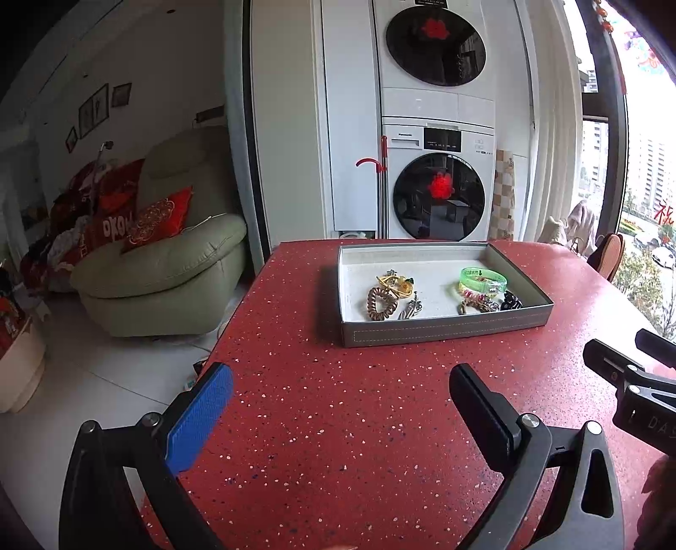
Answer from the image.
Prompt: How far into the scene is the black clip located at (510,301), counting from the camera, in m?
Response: The camera is 0.304 meters from the black clip located at (510,301).

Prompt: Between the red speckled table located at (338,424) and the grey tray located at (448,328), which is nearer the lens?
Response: The red speckled table is closer.

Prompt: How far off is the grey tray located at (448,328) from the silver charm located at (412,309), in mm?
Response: Just about 61 millimeters.

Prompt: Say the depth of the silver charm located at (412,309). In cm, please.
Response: The silver charm located at (412,309) sits about 32.2 centimeters away.

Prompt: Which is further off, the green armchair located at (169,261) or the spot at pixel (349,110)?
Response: I'd go with the spot at pixel (349,110).

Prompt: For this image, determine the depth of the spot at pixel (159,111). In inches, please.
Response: It's 54.0 inches away.

